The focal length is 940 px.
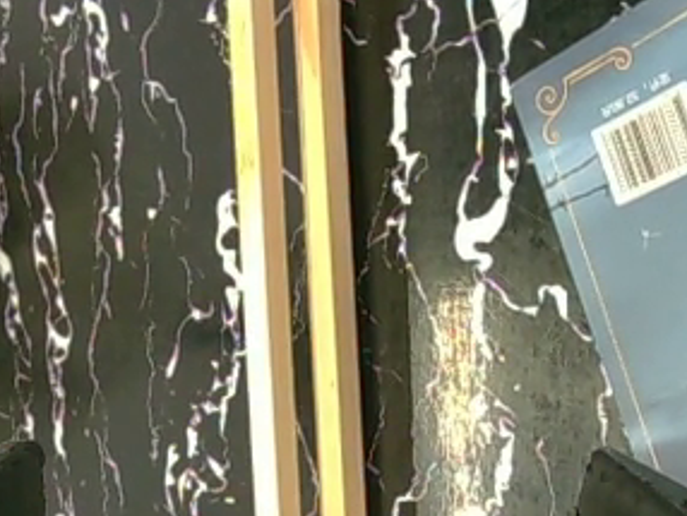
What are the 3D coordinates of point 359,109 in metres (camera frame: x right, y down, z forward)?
(0.005, -0.055, 0.361)

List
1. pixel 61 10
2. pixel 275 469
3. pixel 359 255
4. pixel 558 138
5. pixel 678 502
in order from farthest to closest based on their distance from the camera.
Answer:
1. pixel 61 10
2. pixel 359 255
3. pixel 275 469
4. pixel 558 138
5. pixel 678 502

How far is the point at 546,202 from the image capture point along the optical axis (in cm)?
30.6

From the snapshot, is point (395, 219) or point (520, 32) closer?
point (520, 32)

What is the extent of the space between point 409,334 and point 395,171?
2.36 inches

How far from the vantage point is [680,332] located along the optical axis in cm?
25.9

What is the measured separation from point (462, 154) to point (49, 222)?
0.918 feet

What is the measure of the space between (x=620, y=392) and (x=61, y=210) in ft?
1.114

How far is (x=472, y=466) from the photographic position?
0.327 meters

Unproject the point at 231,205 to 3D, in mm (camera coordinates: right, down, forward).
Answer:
(-49, -22, 412)

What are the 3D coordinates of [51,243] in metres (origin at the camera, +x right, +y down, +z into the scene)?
(-0.162, -0.008, 0.518)

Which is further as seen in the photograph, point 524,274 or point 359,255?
point 359,255

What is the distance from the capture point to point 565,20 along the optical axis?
0.989 feet

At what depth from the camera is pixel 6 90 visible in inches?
21.66

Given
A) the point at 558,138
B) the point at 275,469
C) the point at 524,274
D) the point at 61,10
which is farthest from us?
the point at 61,10

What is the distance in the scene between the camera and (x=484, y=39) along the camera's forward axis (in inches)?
12.68

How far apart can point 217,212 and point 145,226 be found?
5.6cm

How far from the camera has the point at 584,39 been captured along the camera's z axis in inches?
10.93

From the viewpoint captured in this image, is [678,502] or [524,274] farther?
[524,274]

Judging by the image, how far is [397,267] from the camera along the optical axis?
1.143 ft

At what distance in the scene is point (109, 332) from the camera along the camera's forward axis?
0.482 meters

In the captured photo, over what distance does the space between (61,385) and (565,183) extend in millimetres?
336

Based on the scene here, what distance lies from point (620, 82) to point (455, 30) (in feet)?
0.255
